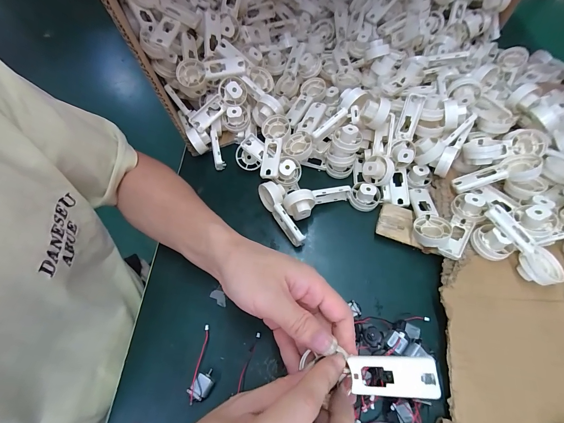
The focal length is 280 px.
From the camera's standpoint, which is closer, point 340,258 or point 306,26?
point 340,258

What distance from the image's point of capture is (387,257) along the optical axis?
0.350m

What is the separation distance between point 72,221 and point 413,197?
0.390m

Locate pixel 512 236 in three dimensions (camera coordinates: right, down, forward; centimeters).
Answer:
(24.5, 2.7, 29.7)

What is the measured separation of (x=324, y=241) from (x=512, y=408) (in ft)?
0.772

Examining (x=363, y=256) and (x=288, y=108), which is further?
(x=288, y=108)

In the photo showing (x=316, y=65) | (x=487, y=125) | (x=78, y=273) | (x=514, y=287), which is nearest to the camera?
(x=78, y=273)

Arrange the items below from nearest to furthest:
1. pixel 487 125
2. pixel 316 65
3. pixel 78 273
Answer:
pixel 78 273 < pixel 487 125 < pixel 316 65

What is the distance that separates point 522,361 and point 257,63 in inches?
18.89

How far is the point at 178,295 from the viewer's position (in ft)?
1.091

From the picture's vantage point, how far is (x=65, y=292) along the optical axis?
247mm

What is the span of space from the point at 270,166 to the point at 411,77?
257mm

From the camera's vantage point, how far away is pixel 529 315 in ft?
0.948

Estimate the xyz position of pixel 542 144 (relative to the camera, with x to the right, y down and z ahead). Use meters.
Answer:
(0.334, -0.086, 0.357)

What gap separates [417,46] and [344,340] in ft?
1.653

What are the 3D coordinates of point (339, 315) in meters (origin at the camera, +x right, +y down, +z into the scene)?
(0.046, 0.083, 0.223)

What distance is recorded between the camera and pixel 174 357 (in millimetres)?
297

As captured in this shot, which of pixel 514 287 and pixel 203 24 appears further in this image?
pixel 203 24

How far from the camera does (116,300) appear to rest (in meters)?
0.321

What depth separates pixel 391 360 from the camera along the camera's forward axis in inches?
7.54

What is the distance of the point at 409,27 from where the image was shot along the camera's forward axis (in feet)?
1.473

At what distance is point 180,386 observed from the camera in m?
0.285

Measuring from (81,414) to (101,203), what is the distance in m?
0.216
